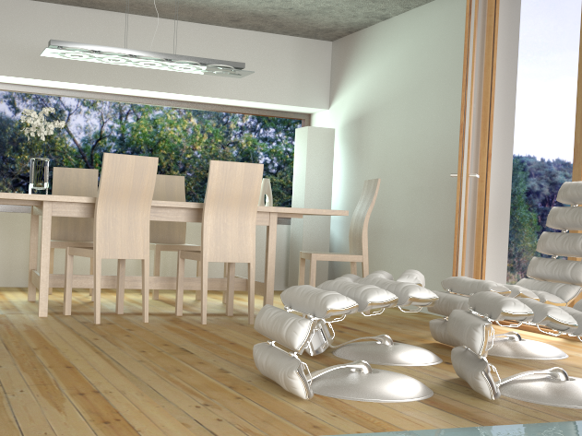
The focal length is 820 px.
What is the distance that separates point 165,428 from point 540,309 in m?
1.58

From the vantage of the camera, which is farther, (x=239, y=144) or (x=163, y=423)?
(x=239, y=144)

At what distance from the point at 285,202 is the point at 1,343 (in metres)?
4.75

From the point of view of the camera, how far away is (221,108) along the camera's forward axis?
26.4 ft

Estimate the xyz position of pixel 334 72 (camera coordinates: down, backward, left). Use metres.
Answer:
(-1.41, -8.02, -0.42)

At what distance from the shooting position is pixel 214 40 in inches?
298

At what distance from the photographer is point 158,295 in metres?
6.41

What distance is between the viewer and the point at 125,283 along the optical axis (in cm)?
563

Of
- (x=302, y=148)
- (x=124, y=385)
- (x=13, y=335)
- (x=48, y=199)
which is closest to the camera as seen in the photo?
(x=124, y=385)

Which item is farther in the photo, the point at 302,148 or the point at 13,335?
the point at 302,148

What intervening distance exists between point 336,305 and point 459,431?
62 centimetres

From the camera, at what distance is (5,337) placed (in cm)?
406

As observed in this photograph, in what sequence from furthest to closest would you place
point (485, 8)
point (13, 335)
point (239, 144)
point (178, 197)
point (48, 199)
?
point (239, 144) > point (178, 197) > point (485, 8) > point (48, 199) > point (13, 335)

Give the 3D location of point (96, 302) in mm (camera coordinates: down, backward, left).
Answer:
(503, -4775, 1154)

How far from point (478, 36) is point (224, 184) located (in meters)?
1.96

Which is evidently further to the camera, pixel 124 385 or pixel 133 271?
pixel 133 271

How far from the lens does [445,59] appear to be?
251 inches

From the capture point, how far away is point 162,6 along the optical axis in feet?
22.9

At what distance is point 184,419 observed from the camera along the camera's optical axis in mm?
2593

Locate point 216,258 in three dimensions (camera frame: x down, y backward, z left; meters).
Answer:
(0.25, -5.09, 0.47)

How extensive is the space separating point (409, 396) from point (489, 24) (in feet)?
12.1

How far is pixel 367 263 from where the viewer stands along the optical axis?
614cm

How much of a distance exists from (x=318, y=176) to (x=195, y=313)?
2431 mm
